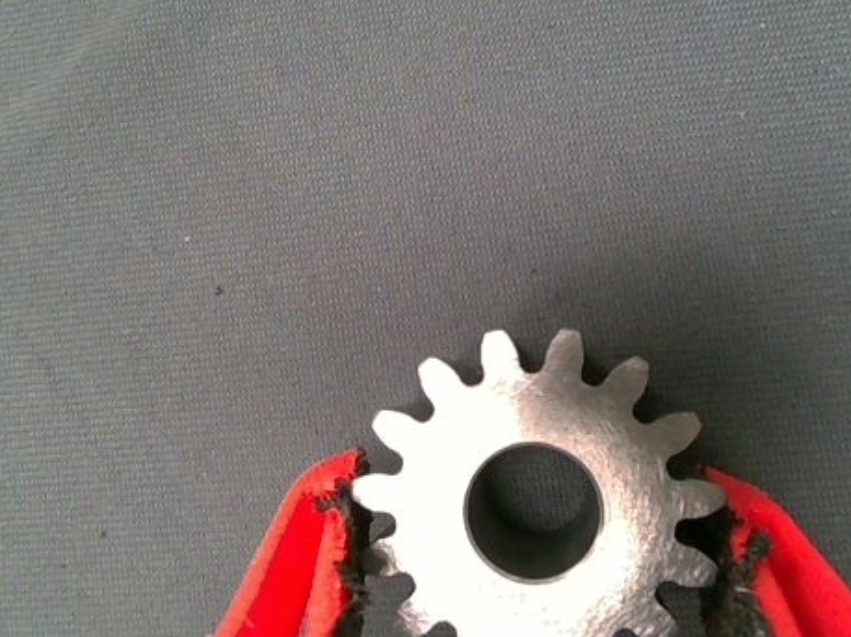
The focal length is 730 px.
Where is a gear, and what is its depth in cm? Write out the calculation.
Pixel: (569, 608)
Opposite edges: (384, 567), (666, 468)
Apparent span = √((666 - 384)² + (567 - 468)²) = 299 px
True span ≈ 3.4 cm
Distance from the camera = focal length × true span / apparent span = 730 × 3.4 / 299 = 8.3 cm
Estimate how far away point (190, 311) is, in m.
0.112
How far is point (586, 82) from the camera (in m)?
0.107
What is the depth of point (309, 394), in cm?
10.8
